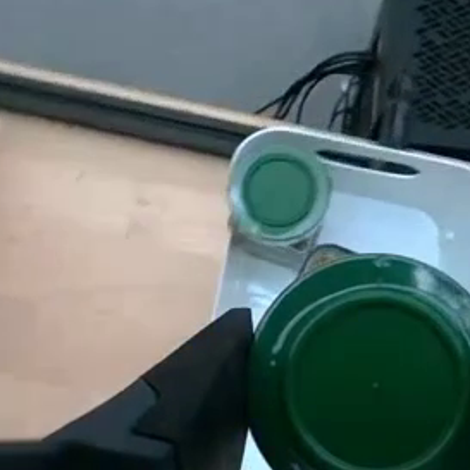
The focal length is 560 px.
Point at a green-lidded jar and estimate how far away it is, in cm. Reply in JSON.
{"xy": [279, 183], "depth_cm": 25.0}
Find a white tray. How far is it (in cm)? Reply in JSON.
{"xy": [422, 216], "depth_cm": 35.7}
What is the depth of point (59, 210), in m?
0.350
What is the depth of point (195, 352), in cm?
8.4
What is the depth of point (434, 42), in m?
0.686
